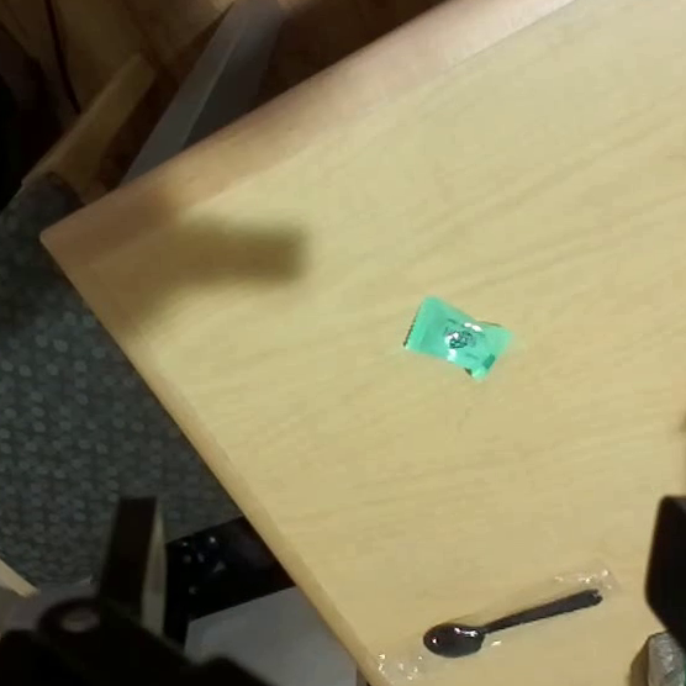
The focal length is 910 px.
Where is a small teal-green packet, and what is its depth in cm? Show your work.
Location: (459, 337)
Opposite edges: (414, 320), (497, 357)
Size in the image = √((497 - 414)² + (357 - 320)²) = 91 px
Physical size ≈ 5.8 cm
Distance from the camera = focal length · physical size / size in the image = 910 · 5.8 / 91 = 58.0 cm
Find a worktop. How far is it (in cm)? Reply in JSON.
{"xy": [595, 428], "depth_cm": 58.4}
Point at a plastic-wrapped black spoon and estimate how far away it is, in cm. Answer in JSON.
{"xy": [521, 619], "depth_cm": 68.5}
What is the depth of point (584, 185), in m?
0.49
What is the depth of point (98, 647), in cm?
10.9
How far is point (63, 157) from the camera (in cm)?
91.8
